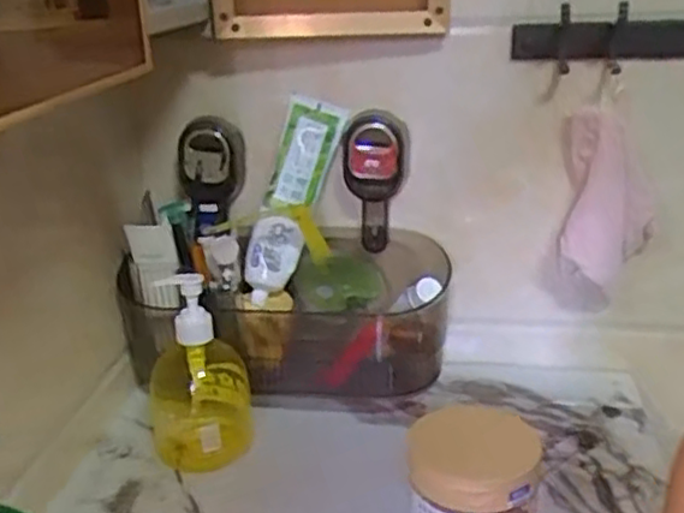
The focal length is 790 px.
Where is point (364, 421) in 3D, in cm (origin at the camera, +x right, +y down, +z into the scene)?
(2.1, 15.4, 74.1)

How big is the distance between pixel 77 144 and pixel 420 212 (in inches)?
12.81

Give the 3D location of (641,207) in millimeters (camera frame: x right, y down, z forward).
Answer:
(267, -44, 712)

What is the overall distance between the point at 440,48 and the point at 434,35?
15 millimetres

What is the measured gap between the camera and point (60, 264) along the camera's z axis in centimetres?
69.9

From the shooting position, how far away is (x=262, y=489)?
26.61 inches

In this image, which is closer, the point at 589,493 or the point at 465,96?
the point at 589,493

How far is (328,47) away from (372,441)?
358 millimetres

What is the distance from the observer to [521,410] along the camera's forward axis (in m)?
0.745

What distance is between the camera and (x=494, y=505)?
543 millimetres

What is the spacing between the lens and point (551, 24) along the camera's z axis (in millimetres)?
674

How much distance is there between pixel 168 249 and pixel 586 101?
0.396 m

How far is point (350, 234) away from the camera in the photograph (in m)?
0.812

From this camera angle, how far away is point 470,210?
769mm

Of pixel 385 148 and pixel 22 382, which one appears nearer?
pixel 22 382

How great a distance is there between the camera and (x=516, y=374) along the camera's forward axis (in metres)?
0.810

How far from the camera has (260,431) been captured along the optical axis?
2.347ft

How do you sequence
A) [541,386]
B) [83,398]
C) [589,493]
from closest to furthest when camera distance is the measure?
[589,493], [83,398], [541,386]

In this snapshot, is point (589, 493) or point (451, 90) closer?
point (589, 493)

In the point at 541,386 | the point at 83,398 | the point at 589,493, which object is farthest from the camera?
the point at 541,386

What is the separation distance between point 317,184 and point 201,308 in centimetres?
16.9

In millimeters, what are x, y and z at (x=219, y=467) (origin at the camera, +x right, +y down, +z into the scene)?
(-107, 184, 685)

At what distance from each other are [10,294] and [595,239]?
510mm
